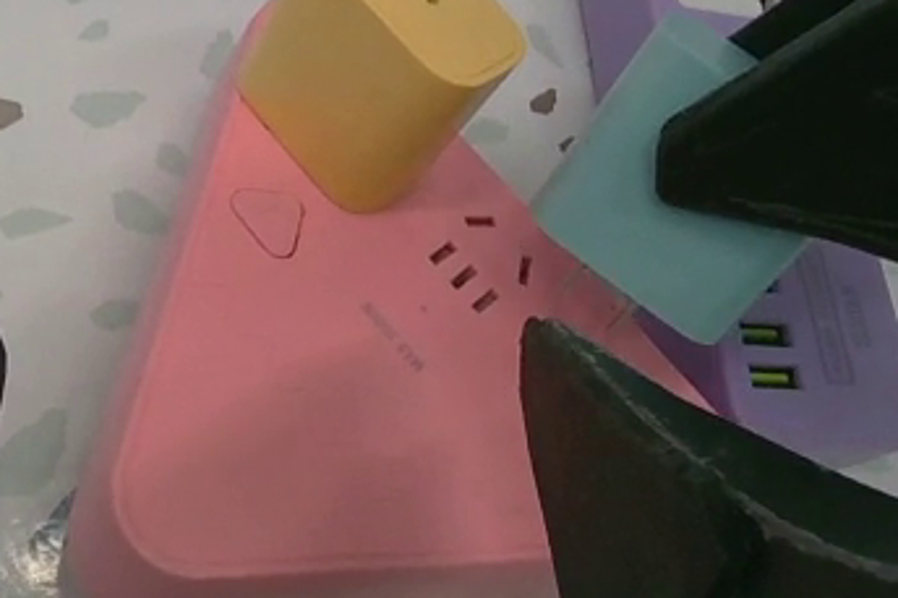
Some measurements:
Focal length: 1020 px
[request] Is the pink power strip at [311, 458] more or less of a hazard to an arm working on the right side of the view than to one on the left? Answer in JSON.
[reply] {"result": "less"}
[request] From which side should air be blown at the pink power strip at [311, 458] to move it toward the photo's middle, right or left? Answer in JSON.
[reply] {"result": "left"}
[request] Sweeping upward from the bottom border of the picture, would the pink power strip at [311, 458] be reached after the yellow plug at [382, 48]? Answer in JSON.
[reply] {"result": "no"}
